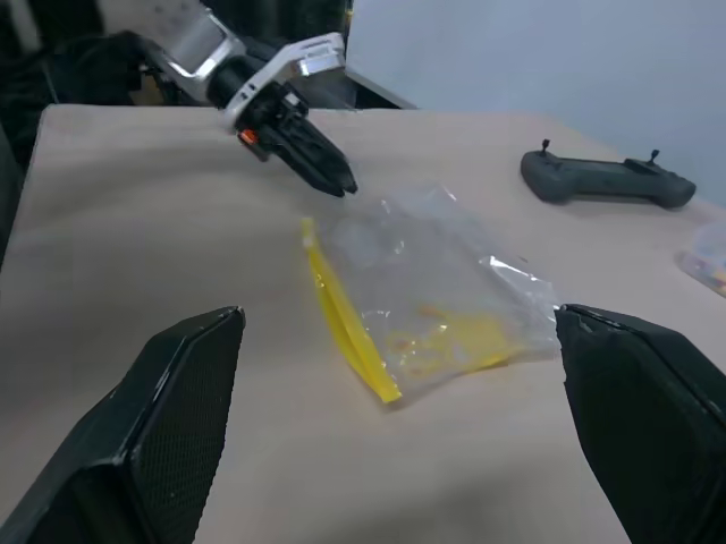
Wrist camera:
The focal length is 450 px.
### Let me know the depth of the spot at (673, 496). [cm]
Around 6 centimeters

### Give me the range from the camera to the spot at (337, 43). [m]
Around 0.34 meters

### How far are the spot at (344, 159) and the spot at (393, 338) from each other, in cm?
Around 16 centimeters

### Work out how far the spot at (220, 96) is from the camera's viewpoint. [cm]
Around 37 centimeters

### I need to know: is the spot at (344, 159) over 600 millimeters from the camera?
No

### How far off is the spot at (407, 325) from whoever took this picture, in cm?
Around 30 centimeters

